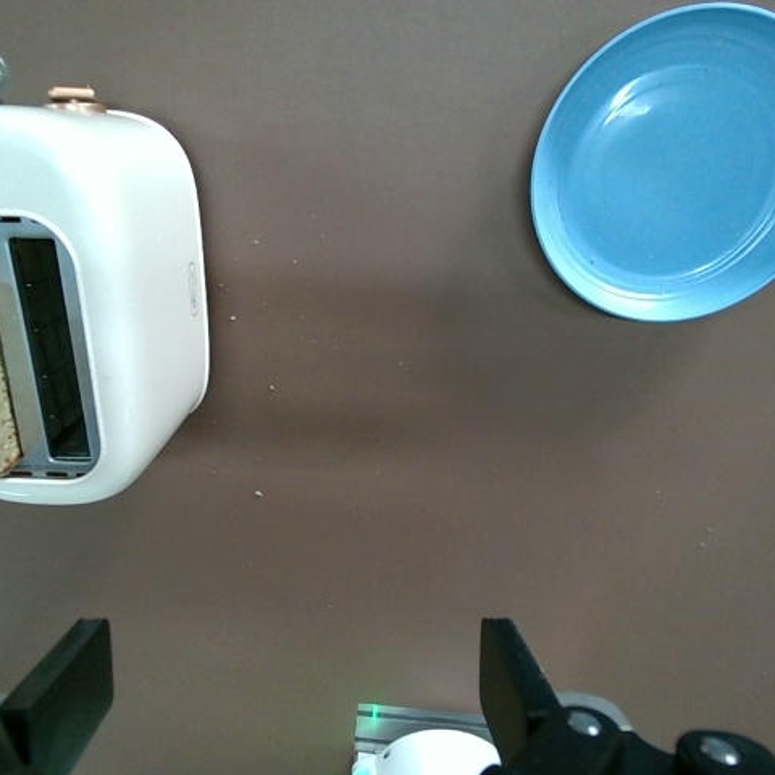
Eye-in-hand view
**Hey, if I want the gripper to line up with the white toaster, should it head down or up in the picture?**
Up.

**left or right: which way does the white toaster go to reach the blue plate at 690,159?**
Right.

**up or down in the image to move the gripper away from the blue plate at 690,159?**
Down.

